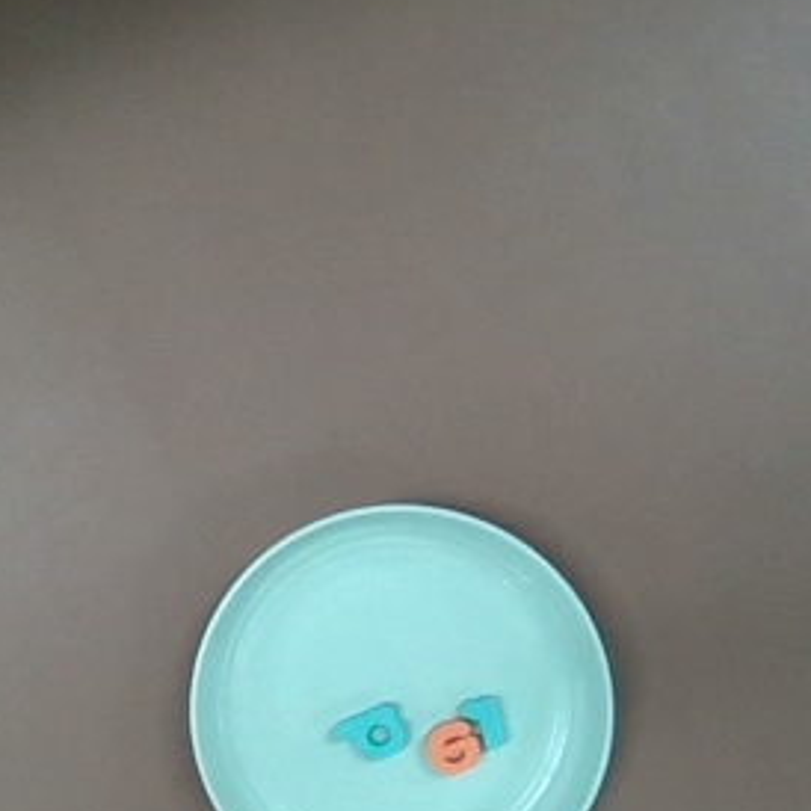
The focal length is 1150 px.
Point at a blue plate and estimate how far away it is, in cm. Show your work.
Location: (401, 705)
Edge pixels: (190, 711), (611, 711)
Span in the image = 611 − 190 = 421 px
Actual span ≈ 19.9 cm
Distance from the camera = focal length × actual span ÷ span in the image = 1150 × 19.9 ÷ 421 = 54.4 cm
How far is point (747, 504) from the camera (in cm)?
54.6
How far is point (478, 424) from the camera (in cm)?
55.4
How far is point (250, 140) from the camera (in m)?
0.553
